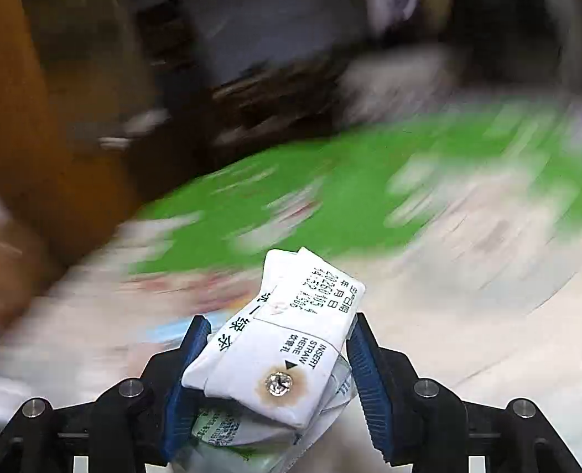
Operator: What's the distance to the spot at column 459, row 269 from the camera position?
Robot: 10.3 inches
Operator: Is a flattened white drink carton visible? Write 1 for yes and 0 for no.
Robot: 1
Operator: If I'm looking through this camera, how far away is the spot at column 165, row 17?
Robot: 102.0 inches
